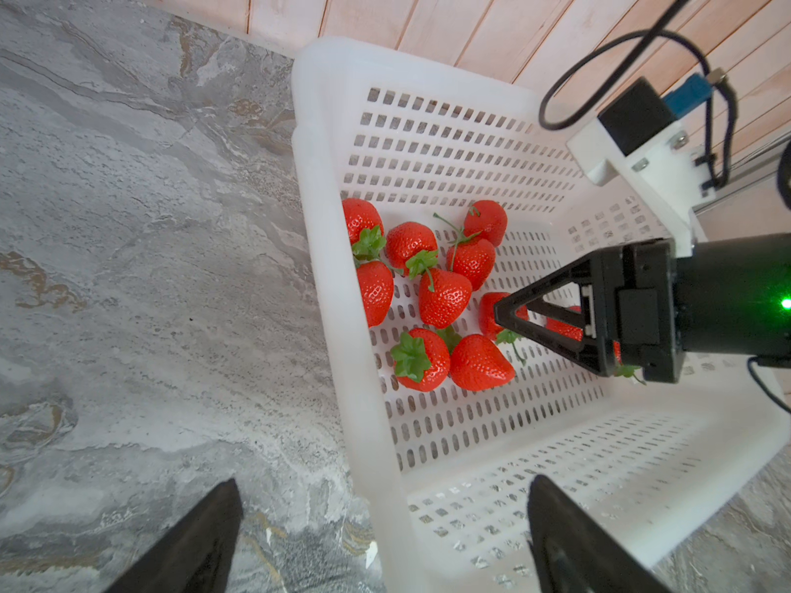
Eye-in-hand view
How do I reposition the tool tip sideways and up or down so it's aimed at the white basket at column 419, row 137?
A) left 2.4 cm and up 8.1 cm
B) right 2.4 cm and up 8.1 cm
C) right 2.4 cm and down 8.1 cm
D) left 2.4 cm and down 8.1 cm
B
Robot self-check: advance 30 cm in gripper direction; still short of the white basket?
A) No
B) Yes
A
